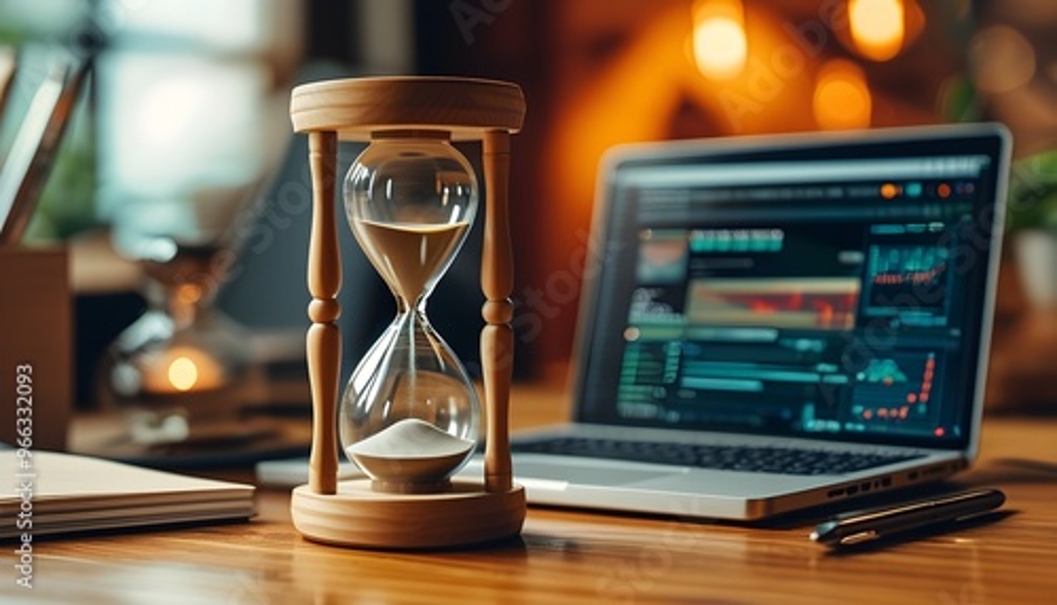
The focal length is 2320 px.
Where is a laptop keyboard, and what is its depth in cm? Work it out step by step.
Pixel: (717, 455)
Edges: (514, 447), (916, 455)
Apparent size = sqrt((916 - 514)^2 + (455 - 447)^2) = 402 px
Actual size ≈ 26.0 cm
Depth = focal length * actual size / apparent size = 2320 * 26.0 / 402 = 150.0 cm
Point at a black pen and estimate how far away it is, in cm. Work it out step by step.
Pixel: (905, 517)
Edges: (812, 536), (1005, 496)
Apparent size = sqrt((1005 - 812)^2 + (536 - 496)^2) = 197 px
Actual size ≈ 10.9 cm
Depth = focal length * actual size / apparent size = 2320 * 10.9 / 197 = 128.4 cm
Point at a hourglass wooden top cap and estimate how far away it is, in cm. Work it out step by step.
Pixel: (406, 106)
Edges: (290, 106), (523, 106)
Apparent size = 523 - 290 = 233 px
Actual size ≈ 12.4 cm
Depth = focal length * actual size / apparent size = 2320 * 12.4 / 233 = 123.5 cm
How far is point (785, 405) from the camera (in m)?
1.635
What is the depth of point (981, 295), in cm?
158.1
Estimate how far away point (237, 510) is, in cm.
136.0
